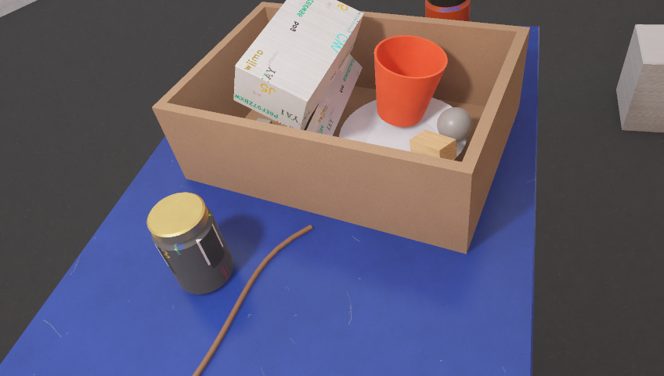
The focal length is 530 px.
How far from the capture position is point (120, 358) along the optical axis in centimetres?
53.1

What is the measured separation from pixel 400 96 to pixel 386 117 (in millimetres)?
50

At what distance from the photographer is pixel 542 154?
1724 mm

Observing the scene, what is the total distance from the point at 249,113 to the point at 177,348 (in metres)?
0.376

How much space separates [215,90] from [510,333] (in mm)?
469

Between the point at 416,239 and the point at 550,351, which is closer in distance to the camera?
the point at 416,239

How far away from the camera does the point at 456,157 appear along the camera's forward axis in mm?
658

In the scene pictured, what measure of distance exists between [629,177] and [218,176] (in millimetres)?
1412

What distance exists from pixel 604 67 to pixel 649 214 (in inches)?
28.95

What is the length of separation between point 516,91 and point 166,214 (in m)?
0.433

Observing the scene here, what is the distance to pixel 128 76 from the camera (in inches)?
96.36

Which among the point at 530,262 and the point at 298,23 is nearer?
the point at 530,262

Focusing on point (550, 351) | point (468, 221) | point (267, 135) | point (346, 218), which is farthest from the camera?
point (550, 351)

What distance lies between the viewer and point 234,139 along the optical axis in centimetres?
59.5

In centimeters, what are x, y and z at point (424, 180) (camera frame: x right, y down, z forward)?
(9.0, -0.7, 50.7)

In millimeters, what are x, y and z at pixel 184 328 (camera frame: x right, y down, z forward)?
(-153, 146, 544)

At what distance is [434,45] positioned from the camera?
0.662m

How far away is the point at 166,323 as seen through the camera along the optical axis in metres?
0.552

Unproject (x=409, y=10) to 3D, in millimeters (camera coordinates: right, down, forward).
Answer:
(368, -846, 2505)

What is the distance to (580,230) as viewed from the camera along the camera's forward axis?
1496 millimetres

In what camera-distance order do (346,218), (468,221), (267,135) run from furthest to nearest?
1. (346,218)
2. (267,135)
3. (468,221)

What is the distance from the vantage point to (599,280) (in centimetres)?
137.8
